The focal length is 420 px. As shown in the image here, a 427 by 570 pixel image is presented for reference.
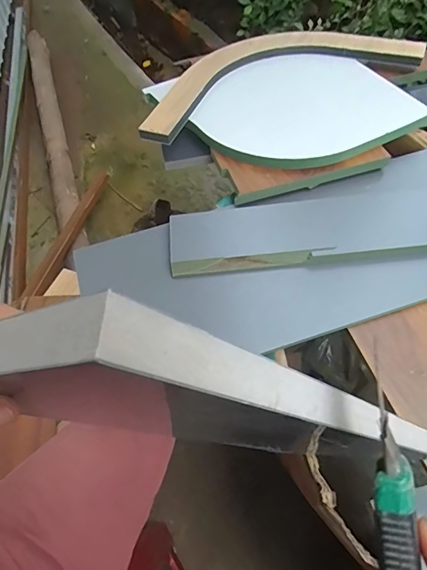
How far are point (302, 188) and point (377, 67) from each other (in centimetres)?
33.6

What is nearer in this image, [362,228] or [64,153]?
[362,228]

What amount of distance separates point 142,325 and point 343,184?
59.0cm

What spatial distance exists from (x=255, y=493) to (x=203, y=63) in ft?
2.835

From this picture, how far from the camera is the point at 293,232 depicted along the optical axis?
605 millimetres

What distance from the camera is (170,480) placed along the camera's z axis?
0.900 m

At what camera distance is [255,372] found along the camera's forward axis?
13.3 cm

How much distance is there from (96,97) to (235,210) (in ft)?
4.726

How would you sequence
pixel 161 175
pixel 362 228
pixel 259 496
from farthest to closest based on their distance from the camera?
pixel 161 175 → pixel 259 496 → pixel 362 228

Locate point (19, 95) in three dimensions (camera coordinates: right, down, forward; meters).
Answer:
(-0.731, -0.713, 1.582)

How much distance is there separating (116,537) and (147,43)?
2630 millimetres

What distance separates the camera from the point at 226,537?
874mm

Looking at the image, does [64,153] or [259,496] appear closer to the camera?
[259,496]

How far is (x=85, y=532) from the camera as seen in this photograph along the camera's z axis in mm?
428

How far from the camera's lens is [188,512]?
888mm

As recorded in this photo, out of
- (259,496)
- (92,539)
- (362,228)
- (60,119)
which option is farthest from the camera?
(60,119)

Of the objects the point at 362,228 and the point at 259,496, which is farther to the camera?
the point at 259,496

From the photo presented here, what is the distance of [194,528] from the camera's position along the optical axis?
876mm

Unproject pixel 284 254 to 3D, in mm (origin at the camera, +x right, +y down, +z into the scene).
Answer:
(92, -40, 545)

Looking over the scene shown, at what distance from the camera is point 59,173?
52.70 inches

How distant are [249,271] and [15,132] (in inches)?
51.54

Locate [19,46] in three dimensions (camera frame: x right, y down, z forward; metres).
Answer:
(-0.837, -1.027, 1.814)

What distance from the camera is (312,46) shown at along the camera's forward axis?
0.777 metres
